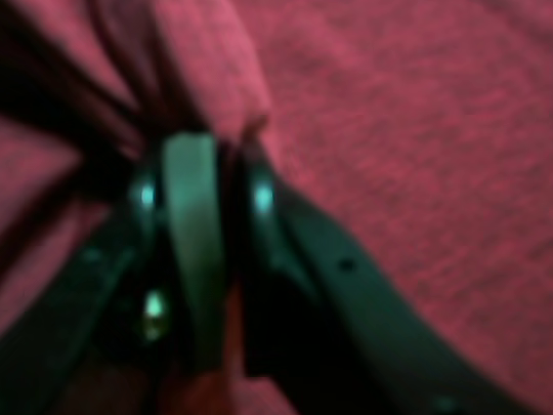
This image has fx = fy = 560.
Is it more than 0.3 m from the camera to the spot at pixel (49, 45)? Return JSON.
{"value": false}
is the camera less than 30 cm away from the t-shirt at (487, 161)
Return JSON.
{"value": true}
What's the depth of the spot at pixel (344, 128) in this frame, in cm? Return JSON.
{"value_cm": 15.5}
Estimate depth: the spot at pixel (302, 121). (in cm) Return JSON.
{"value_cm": 15.3}
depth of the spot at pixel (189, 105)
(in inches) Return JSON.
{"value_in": 4.7}
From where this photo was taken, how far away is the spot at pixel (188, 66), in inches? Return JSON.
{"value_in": 4.7}
